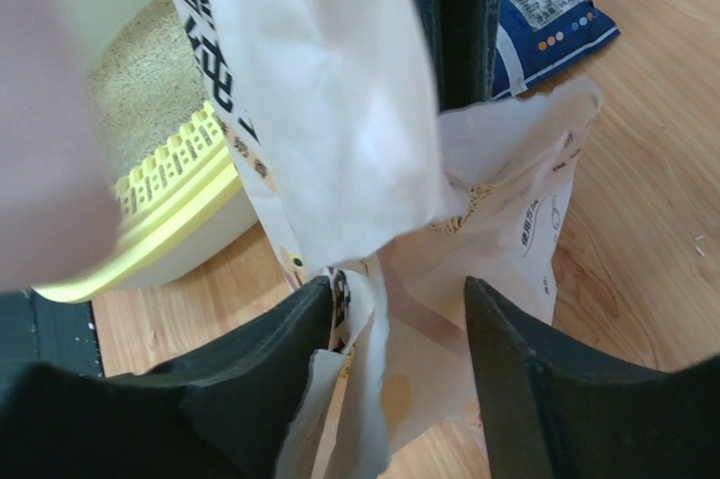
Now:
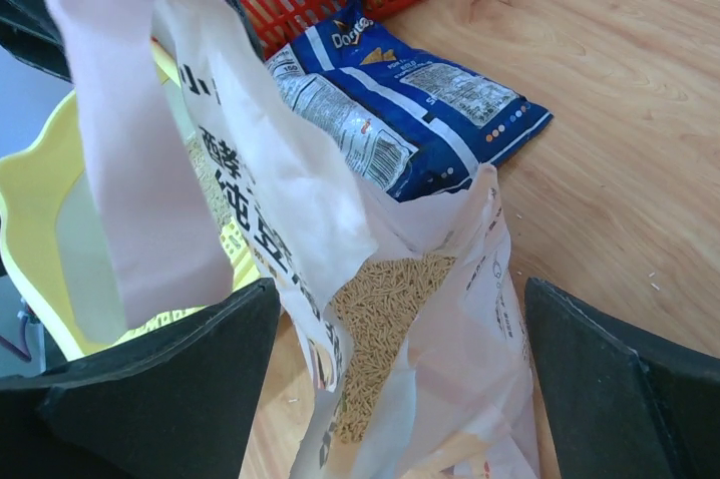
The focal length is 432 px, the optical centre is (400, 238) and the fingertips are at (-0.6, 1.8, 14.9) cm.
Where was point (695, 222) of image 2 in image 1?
out of view
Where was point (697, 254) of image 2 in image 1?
out of view
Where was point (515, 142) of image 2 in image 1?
[570, 57]
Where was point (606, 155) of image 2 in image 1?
[673, 91]
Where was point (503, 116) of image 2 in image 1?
[565, 21]
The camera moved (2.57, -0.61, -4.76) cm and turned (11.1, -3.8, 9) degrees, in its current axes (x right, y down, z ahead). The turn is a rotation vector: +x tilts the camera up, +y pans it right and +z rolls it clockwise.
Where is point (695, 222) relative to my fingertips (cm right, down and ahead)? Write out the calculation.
Match in image 1: out of view, so can't triangulate
Depth by eye ≈ 28.5 cm
Right of the camera ≈ 19.7 cm
Down from the camera ≈ -1.0 cm
From the fingertips = (right, down, depth) − fingertips = (19.7, -1.0, 28.5) − (-0.6, 1.8, 14.9) = (20.3, -2.8, 13.6) cm
Is that point where the fingertips would close? no
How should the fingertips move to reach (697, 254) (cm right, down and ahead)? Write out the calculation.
Match in image 1: out of view, so can't triangulate
Depth by eye ≈ 27.8 cm
Right of the camera ≈ 19.3 cm
Down from the camera ≈ 1.0 cm
From the fingertips = (right, down, depth) − fingertips = (19.3, 1.0, 27.8) − (-0.6, 1.8, 14.9) = (19.9, -0.8, 12.9) cm
Is that point where the fingertips would close? no
